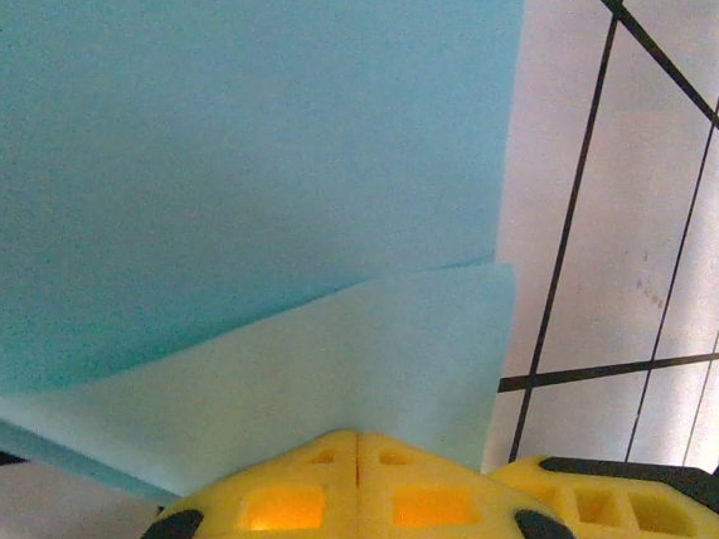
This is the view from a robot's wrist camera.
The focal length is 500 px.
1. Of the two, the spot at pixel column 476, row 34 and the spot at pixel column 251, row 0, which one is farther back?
spot at pixel column 476, row 34
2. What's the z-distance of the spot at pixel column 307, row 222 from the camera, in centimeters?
7.8
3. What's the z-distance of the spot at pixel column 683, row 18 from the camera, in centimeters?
15.9
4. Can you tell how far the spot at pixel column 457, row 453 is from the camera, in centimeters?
11.4
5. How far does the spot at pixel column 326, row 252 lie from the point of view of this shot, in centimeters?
8.2
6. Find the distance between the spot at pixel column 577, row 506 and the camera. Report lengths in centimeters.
11.0
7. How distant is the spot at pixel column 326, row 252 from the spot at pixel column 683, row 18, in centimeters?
15.2
